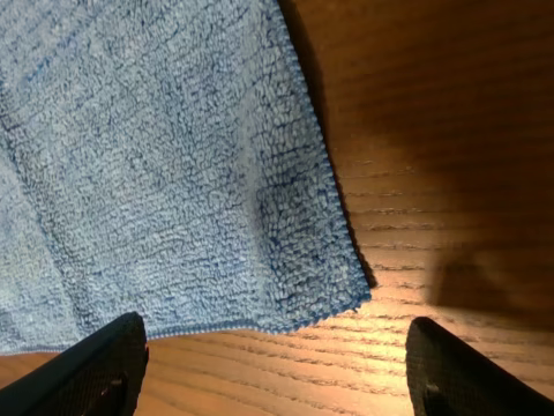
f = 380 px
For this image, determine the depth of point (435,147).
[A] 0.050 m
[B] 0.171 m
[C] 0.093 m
C
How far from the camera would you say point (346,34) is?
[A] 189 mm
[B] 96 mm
B
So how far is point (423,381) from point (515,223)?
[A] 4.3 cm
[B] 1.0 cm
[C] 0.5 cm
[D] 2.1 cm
A
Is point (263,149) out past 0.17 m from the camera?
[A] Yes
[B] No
B
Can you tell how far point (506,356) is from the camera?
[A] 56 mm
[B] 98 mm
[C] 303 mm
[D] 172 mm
B
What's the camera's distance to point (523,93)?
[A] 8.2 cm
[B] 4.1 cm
A
